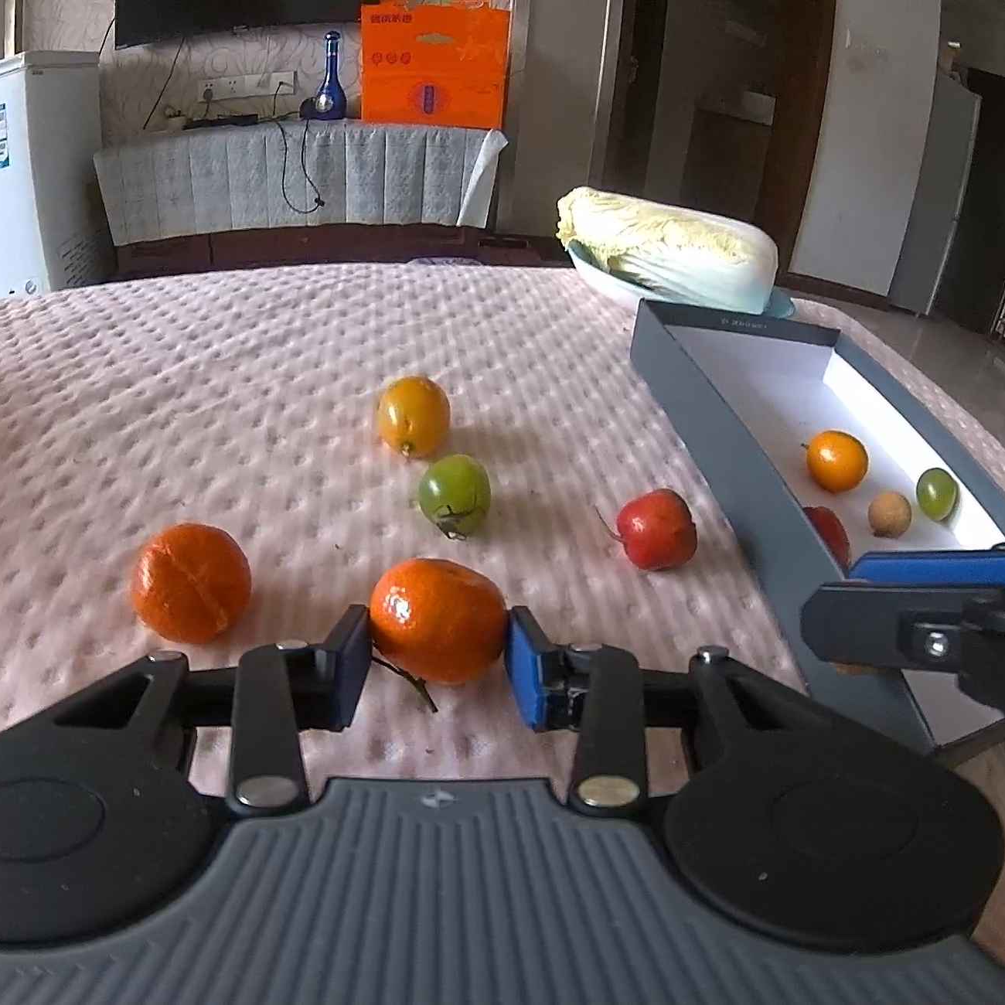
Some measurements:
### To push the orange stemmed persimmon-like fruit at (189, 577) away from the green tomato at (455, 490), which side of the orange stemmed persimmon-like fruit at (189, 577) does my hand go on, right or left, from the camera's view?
right

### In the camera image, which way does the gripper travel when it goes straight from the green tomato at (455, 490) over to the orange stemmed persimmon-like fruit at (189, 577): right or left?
left

